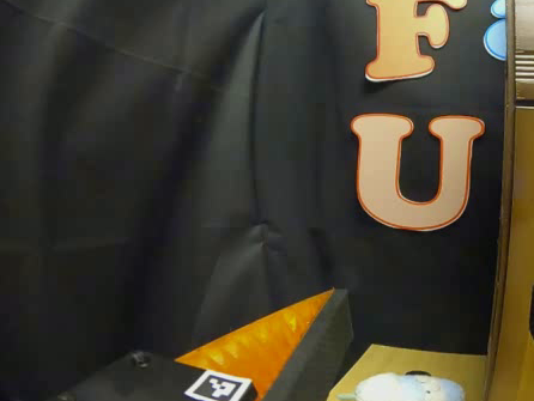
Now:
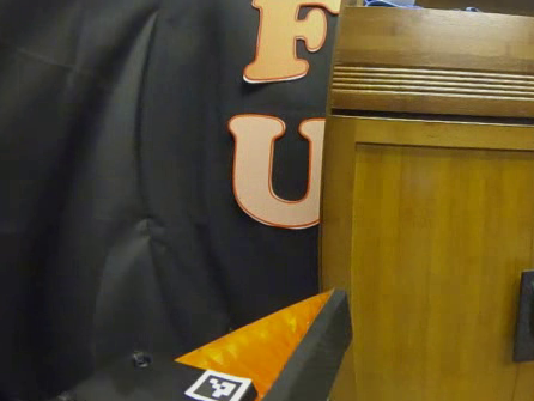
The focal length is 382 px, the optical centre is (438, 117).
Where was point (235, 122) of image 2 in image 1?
[358, 122]
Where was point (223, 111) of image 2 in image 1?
[344, 112]
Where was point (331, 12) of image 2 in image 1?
[452, 7]
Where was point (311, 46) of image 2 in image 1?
[435, 42]
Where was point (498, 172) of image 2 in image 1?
out of view
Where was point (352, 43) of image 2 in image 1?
[533, 31]
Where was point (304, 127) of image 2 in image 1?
[435, 125]
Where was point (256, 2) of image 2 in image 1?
[371, 0]
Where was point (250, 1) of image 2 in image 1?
out of view
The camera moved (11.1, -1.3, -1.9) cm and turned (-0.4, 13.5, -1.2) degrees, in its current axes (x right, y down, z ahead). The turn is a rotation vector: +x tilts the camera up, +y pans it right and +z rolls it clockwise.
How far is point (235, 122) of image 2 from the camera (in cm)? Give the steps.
Same point in image 1: (358, 122)
Lens distortion: too large to triangulate
Depth by eye: about 92.6 cm
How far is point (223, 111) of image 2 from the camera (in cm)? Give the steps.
Same point in image 1: (344, 112)
Lens distortion: too large to triangulate
Depth by eye: about 92.4 cm
